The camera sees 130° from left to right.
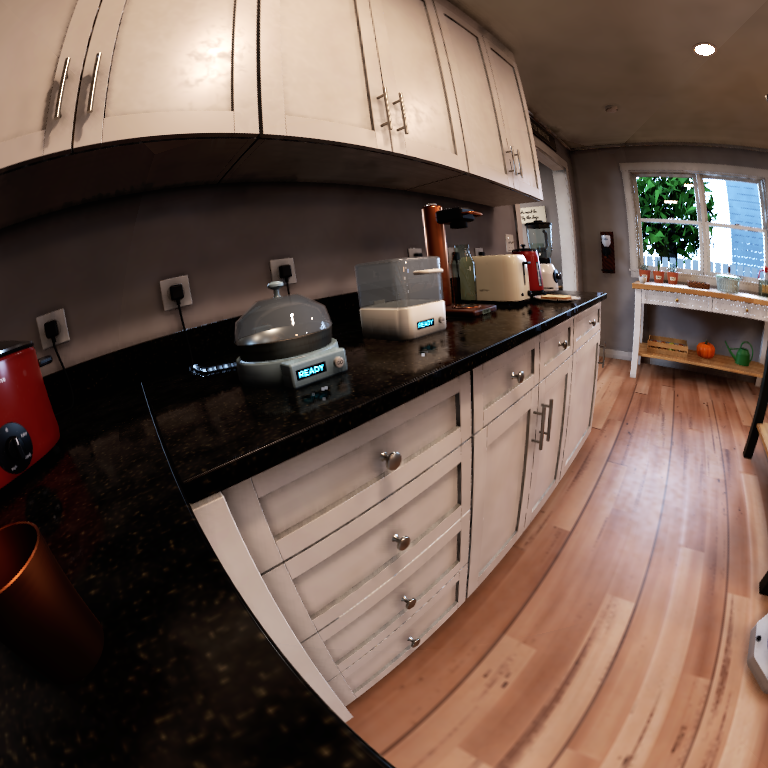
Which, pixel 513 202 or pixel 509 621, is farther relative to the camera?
pixel 513 202

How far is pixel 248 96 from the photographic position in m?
0.499

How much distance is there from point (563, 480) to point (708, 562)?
88.2 centimetres

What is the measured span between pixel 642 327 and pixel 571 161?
198.9 cm

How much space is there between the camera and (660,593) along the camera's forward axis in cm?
76.9

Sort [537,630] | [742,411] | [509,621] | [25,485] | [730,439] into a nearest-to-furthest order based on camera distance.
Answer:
[25,485], [537,630], [509,621], [730,439], [742,411]

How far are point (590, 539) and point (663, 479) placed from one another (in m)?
0.668

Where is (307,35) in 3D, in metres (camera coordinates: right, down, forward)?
(-0.199, -0.907, 0.532)

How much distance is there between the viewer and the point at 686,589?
28.63 inches

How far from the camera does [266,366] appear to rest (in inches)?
20.70

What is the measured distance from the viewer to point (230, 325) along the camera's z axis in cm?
88.6

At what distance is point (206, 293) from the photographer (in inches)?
32.92

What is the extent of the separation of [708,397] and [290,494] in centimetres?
333.5

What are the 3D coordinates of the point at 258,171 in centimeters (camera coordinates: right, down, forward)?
(-34.8, -58.9, 76.9)

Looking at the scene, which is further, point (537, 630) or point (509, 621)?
point (509, 621)

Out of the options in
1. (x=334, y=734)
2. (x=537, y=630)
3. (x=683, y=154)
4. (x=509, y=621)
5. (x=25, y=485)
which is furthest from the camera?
(x=683, y=154)

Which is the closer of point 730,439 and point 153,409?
point 153,409

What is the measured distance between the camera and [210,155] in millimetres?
576

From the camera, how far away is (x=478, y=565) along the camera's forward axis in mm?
896

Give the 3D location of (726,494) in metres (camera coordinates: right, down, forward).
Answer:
(1.770, 0.571, 1.043)

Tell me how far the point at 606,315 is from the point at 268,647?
407.9 centimetres

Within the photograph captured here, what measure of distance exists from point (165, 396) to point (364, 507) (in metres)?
0.442

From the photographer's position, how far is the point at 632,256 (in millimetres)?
2730
